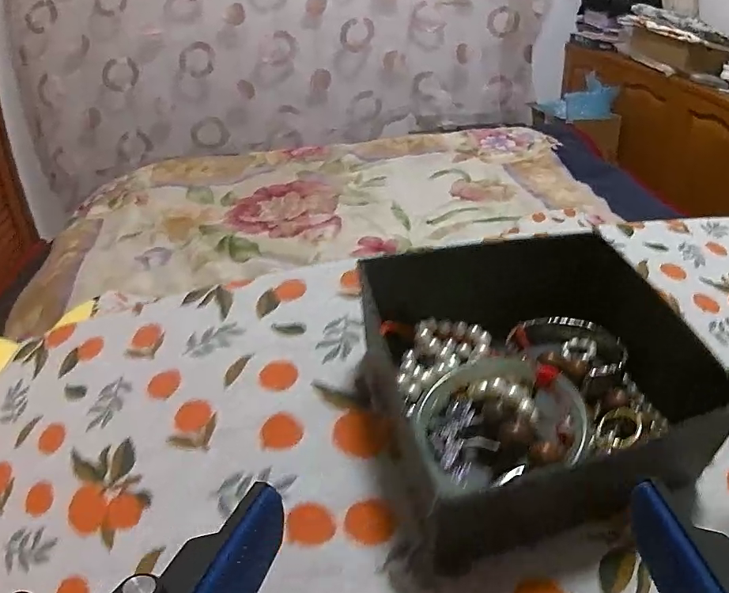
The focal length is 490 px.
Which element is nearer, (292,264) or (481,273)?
(481,273)

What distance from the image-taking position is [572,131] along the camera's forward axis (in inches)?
53.86

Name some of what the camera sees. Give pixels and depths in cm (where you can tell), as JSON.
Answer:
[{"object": "pale green bangle", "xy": [431, 401]}, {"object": "orange-print cloth", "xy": [167, 416], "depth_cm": 23.1}, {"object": "floral bedspread", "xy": [300, 212], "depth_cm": 104.0}, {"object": "pearl strand", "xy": [443, 343]}]

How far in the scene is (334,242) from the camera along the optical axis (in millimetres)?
916

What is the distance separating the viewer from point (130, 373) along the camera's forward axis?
0.260 m

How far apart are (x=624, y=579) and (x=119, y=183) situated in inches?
53.03

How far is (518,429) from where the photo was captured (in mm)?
176

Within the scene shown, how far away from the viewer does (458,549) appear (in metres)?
0.148

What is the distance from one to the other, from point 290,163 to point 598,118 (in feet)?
3.940

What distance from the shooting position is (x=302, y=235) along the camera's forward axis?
0.948 m

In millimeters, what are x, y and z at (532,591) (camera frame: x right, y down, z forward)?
(58, 107, 146)

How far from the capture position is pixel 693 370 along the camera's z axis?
6.63 inches

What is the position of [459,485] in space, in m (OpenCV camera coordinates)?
(0.034, 0.071, 0.170)

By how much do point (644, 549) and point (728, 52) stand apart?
6.507 feet

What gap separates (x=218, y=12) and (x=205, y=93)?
33.6 centimetres

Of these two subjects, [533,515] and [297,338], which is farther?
[297,338]

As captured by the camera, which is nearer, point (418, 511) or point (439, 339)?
point (418, 511)

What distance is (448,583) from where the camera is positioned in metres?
0.153
